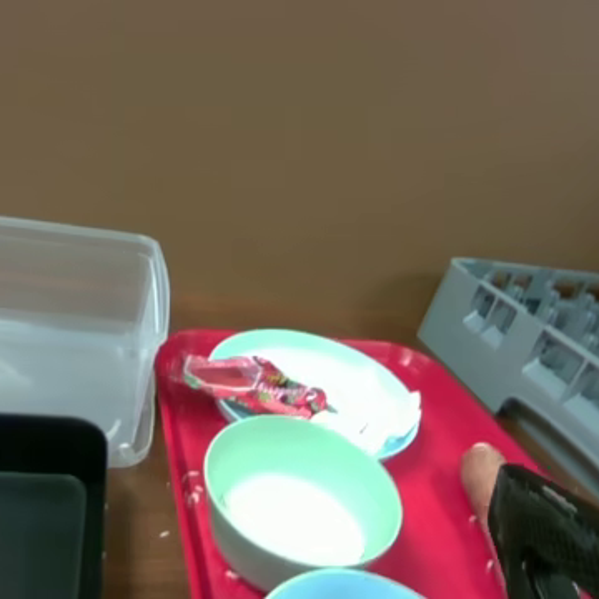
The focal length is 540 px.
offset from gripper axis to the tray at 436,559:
13.4cm right; 23.2cm down.
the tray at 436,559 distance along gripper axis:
16.9cm.
